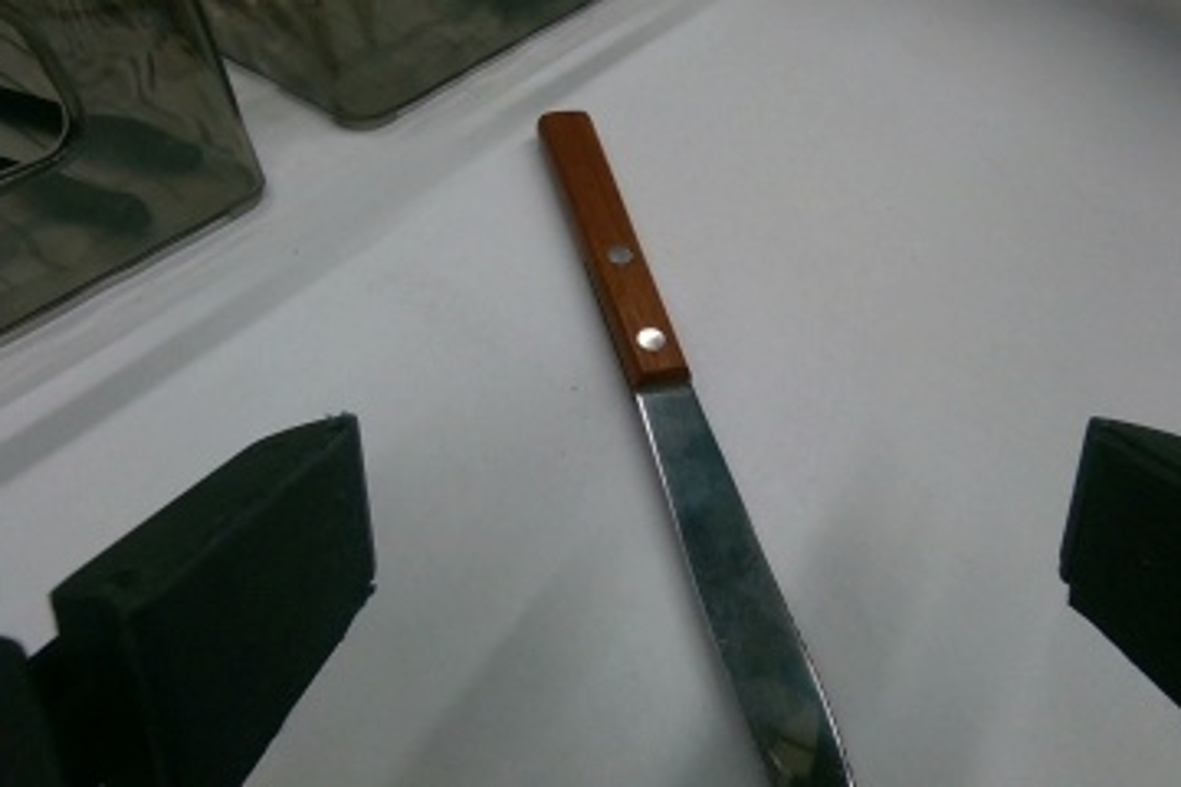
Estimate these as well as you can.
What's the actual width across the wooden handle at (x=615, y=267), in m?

0.013 metres

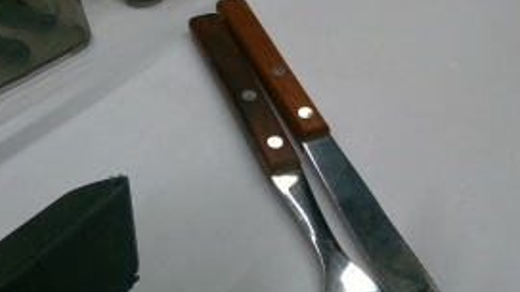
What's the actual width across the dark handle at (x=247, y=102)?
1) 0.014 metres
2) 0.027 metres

1

